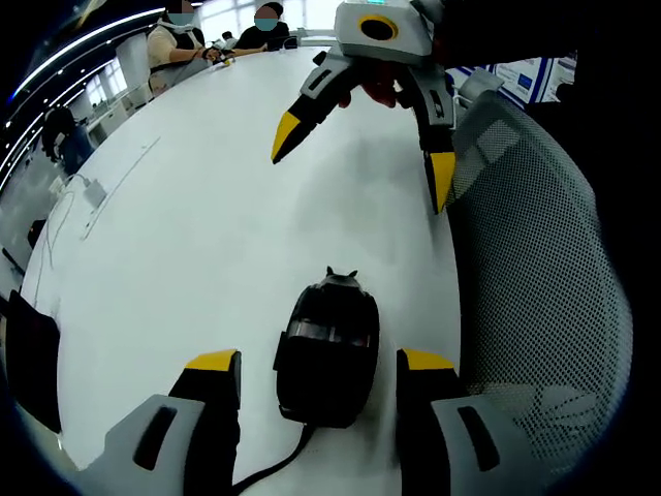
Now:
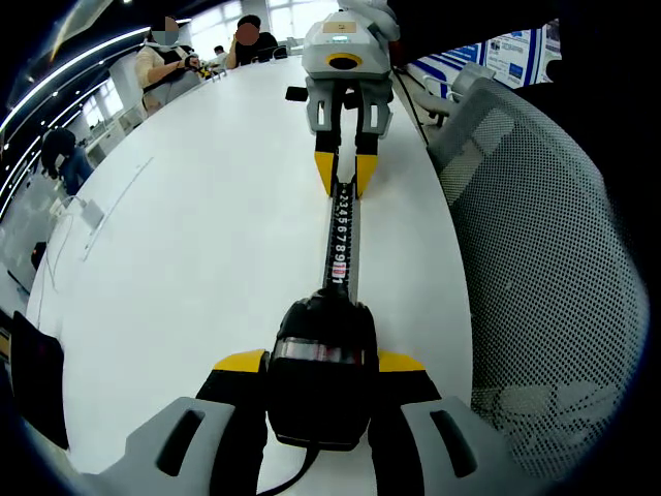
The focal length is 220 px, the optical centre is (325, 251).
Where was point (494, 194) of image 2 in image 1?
[493, 201]
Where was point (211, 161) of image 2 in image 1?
[219, 147]
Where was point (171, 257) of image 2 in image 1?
[176, 239]
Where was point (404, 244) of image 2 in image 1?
[403, 241]
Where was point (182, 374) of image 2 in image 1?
[183, 354]
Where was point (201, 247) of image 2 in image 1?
[207, 231]
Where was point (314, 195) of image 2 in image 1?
[320, 188]
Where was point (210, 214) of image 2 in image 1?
[217, 199]
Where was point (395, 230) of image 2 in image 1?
[395, 227]
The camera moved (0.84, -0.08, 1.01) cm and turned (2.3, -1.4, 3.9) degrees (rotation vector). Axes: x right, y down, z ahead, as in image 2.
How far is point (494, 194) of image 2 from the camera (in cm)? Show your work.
Same point in image 1: (493, 201)
Lens distortion: too large to triangulate
Depth by eye ≈ 18.6 cm
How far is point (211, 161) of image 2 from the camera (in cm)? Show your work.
Same point in image 1: (219, 147)
Lens distortion: too large to triangulate
Depth by eye ≈ 30.8 cm
